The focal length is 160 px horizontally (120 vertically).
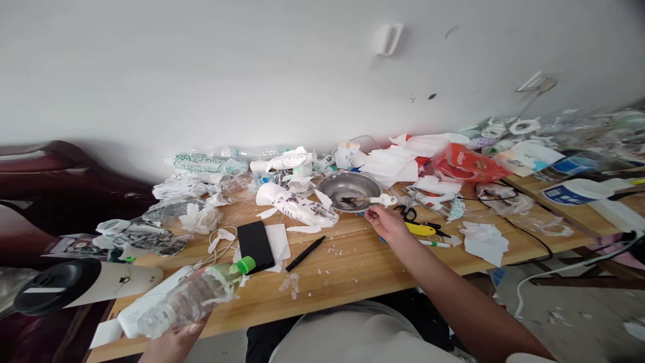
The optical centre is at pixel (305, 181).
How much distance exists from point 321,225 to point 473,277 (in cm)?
98.2

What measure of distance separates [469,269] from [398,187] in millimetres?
322

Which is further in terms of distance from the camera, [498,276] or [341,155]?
[498,276]

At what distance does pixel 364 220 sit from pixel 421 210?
18.6cm

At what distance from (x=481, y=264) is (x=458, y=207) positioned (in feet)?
0.641

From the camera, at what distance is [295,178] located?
0.500 m

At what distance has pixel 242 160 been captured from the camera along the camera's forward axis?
577 mm

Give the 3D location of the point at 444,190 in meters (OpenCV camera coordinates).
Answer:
(0.448, 0.040, 0.515)

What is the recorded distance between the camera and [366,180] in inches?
20.07

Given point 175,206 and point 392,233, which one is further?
point 175,206

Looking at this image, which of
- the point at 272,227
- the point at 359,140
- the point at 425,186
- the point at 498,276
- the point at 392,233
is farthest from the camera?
the point at 498,276

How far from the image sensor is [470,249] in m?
0.406

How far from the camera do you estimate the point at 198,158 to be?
0.533 metres

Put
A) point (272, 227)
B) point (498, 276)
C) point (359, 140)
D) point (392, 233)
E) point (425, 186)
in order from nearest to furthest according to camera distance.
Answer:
point (392, 233), point (272, 227), point (425, 186), point (359, 140), point (498, 276)

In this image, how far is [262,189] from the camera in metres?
0.423

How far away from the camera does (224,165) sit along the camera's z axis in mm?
567

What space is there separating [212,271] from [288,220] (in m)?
0.255

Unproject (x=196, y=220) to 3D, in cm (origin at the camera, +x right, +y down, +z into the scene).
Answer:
(-28.6, 13.9, 42.0)

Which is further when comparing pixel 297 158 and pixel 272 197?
pixel 297 158

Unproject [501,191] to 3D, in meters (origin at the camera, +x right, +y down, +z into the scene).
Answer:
(0.596, 0.043, 0.487)

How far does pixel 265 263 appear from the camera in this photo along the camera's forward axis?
19.35 inches

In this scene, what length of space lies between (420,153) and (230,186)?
0.660m

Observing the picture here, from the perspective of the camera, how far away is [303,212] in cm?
33.3
